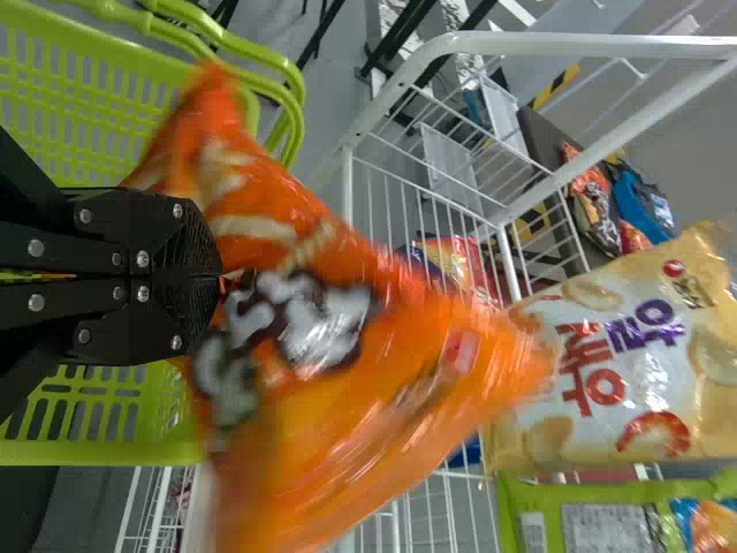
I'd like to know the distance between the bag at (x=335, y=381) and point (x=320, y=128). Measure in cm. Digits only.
208.0
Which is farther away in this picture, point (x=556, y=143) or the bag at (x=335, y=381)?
point (x=556, y=143)
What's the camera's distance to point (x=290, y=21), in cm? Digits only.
230.3
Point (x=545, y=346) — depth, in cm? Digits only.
40.3
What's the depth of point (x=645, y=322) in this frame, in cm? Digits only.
36.4
